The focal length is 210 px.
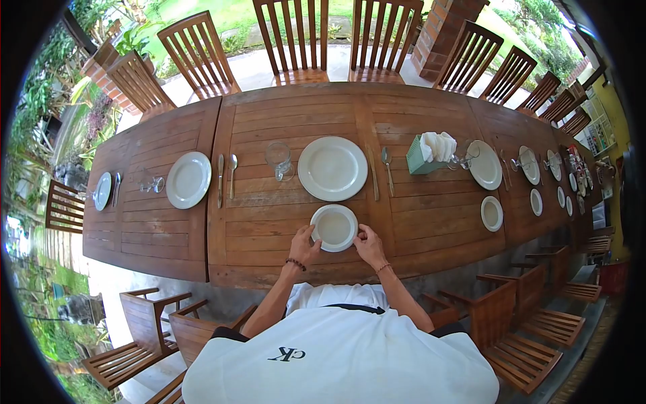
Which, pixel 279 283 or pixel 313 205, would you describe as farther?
pixel 313 205

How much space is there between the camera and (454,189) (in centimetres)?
65.9

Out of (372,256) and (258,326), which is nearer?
(258,326)

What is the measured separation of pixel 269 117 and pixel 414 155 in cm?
54.6

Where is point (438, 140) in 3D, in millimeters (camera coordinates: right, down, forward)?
(342, -173, 514)

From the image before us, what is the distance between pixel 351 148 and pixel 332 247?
328mm

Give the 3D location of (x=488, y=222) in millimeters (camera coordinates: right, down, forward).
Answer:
(666, 92, 614)

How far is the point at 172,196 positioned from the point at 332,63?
6.414 feet

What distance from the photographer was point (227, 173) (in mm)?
689

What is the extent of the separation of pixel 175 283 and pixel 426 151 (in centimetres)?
185.5

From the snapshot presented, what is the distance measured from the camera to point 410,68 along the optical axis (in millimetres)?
1697

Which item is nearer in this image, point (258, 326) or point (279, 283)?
point (258, 326)

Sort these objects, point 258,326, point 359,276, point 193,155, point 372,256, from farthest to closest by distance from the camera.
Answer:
point 193,155 > point 359,276 > point 372,256 > point 258,326

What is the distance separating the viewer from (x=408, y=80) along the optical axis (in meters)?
1.758

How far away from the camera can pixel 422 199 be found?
660mm

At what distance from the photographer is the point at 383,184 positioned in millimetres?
675

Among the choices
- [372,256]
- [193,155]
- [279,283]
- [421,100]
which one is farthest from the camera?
[421,100]

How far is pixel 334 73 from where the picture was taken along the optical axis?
5.758ft

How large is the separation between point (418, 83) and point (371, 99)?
1.414m

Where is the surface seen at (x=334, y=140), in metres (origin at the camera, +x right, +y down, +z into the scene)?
(0.049, -0.201, 0.685)

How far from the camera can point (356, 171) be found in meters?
0.660

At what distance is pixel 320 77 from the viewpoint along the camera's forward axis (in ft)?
3.939

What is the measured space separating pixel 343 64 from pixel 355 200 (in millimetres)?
1712
